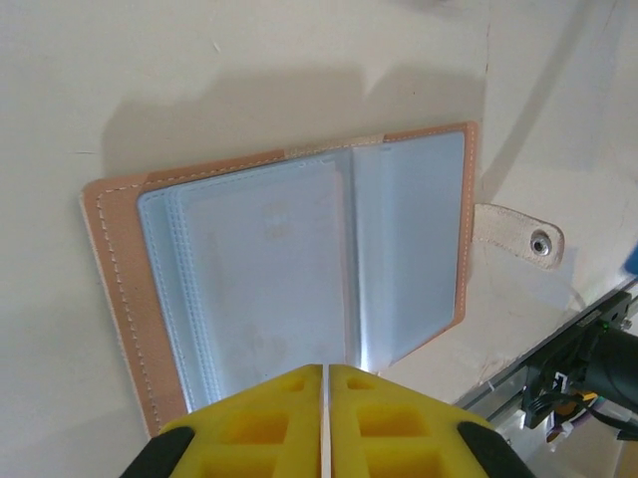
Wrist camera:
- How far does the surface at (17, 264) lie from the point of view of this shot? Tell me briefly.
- Close to 91 millimetres.
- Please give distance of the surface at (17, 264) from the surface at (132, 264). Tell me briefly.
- About 25 millimetres apart.
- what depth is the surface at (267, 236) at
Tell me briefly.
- Depth: 119 millimetres.
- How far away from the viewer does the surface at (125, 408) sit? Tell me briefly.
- 116 millimetres, roughly.
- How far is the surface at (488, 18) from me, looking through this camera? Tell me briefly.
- It's about 172 millimetres away.
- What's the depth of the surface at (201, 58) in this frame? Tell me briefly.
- It's roughly 105 millimetres from the lens.
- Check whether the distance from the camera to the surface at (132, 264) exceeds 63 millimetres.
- Yes.
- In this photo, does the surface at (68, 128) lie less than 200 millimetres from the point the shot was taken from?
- Yes.
